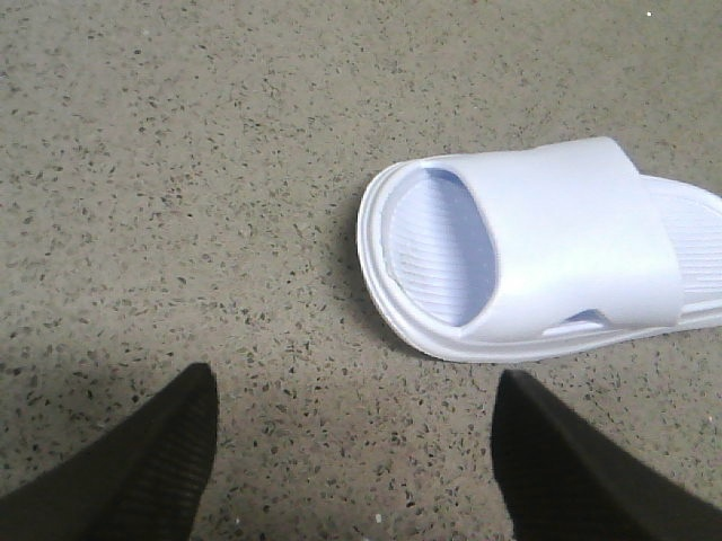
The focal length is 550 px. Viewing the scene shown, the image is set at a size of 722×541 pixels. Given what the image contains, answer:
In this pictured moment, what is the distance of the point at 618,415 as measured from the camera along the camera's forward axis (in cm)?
25.3

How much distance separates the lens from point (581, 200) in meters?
0.237

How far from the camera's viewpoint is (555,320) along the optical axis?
0.213m

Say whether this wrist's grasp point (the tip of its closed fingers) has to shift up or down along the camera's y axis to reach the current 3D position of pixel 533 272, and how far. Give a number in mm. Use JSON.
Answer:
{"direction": "up", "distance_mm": 24}

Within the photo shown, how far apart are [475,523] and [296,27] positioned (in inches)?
9.67

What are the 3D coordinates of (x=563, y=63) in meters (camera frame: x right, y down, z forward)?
(0.133, -0.121, 0.369)

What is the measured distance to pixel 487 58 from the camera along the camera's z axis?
0.342 meters

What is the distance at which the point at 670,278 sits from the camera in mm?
223

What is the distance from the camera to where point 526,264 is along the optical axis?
8.43 inches

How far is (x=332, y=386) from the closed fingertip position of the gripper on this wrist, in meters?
0.097

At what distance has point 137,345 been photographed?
0.193 m

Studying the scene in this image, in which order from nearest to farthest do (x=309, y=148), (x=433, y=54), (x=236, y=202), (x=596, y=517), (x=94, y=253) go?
(x=596, y=517), (x=94, y=253), (x=236, y=202), (x=309, y=148), (x=433, y=54)

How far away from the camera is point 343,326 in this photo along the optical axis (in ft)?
0.734

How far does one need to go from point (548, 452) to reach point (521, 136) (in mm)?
256

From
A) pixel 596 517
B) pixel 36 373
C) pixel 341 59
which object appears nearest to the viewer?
pixel 596 517

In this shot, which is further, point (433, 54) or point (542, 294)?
point (433, 54)

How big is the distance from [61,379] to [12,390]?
0.013 meters

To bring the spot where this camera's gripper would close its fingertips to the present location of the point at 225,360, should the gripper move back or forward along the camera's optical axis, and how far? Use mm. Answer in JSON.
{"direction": "forward", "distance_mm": 85}

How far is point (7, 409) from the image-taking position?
0.559ft

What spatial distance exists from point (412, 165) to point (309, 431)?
117mm

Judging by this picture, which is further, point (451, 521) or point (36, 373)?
point (451, 521)

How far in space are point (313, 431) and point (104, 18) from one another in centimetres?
20.1

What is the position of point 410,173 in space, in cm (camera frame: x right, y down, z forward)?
(2.1, -3.2, 23.8)

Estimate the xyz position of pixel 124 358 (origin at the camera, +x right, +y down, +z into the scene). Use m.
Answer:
(-0.080, 0.037, 0.189)

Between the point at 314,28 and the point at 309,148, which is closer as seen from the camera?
the point at 309,148

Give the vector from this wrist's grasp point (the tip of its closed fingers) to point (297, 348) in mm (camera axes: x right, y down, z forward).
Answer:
(-24, 6, 97)

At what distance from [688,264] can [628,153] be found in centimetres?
11.9
